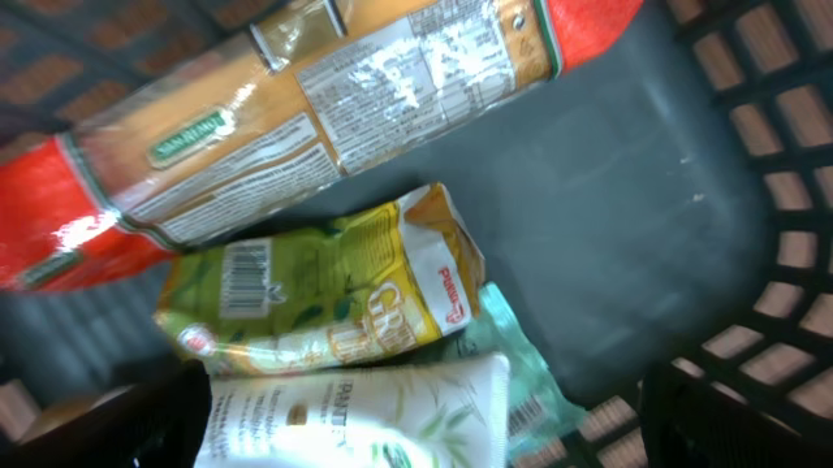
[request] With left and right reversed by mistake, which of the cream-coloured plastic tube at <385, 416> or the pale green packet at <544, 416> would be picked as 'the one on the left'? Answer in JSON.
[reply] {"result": "the pale green packet"}
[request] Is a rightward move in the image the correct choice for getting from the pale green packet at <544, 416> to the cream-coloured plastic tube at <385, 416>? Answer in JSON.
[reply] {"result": "no"}
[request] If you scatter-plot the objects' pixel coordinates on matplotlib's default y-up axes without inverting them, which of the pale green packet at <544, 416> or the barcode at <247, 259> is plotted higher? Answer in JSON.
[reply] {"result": "the pale green packet"}
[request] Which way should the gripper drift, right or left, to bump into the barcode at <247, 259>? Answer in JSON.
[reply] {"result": "left"}
